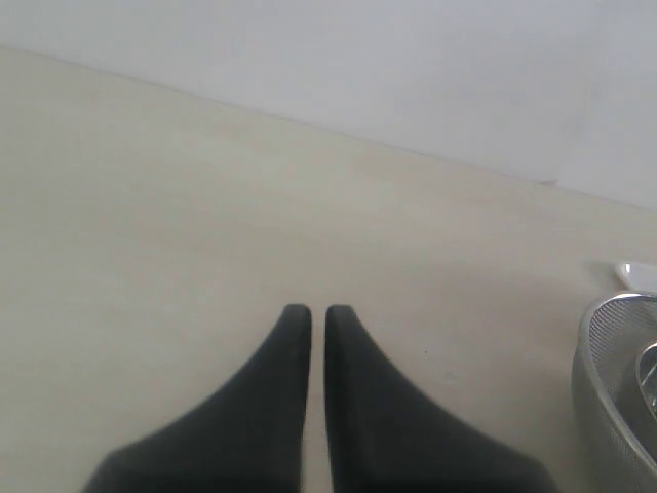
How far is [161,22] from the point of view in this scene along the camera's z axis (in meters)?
0.612

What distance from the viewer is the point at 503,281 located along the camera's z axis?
0.488 metres

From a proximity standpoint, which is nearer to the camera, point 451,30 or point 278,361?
point 278,361

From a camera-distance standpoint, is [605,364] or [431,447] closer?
[431,447]

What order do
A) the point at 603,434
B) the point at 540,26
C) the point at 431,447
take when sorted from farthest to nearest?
the point at 540,26 > the point at 603,434 > the point at 431,447

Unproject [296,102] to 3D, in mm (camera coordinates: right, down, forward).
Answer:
(-40, -160, 666)

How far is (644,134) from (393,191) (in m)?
0.367

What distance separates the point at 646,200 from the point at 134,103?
2.330ft

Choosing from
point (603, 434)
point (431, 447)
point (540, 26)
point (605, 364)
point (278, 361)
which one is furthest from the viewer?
point (540, 26)

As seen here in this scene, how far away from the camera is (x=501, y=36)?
0.607m

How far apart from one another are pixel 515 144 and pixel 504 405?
17.01 inches

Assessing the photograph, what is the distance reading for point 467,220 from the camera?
0.572 m

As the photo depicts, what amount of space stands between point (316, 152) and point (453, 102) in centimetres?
19.5

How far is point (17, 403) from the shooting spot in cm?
26.9

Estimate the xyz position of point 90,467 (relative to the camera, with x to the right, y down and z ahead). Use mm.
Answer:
(-116, 120, 252)

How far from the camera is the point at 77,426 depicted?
0.876ft

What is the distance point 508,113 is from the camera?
0.667 metres

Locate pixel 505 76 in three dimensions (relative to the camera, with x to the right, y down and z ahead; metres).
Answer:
(0.224, -0.184, 0.637)

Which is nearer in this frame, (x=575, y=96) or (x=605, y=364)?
(x=605, y=364)

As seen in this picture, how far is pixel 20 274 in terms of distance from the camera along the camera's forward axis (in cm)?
34.1

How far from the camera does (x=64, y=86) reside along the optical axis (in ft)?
1.923

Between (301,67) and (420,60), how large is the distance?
0.487ft

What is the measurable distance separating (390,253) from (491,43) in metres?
0.312
